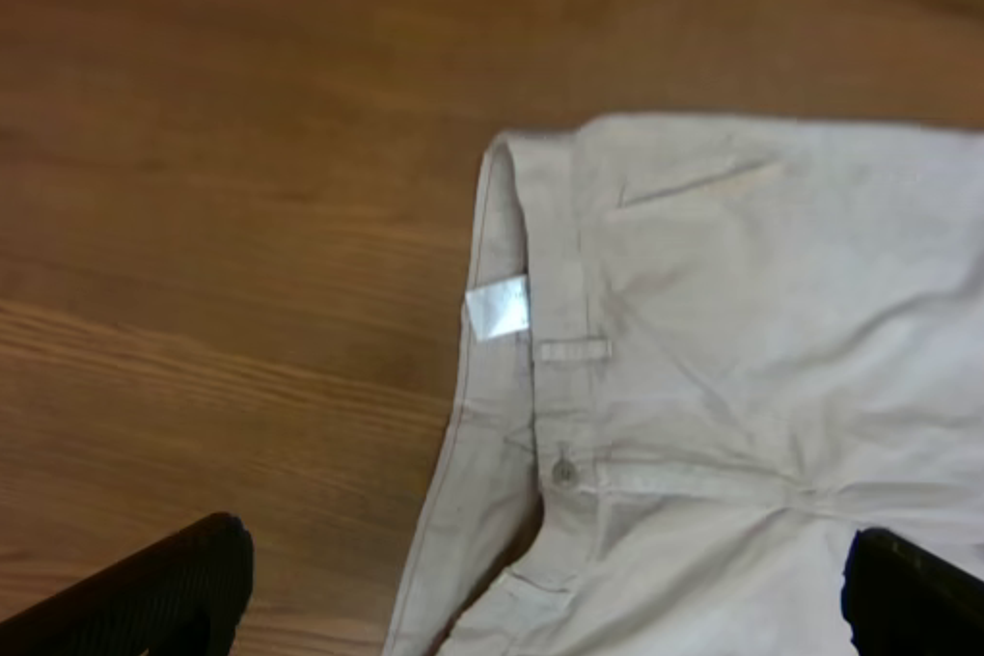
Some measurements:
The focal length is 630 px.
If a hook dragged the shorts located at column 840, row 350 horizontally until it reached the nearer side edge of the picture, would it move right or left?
right

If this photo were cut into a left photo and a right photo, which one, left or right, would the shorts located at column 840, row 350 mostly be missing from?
left

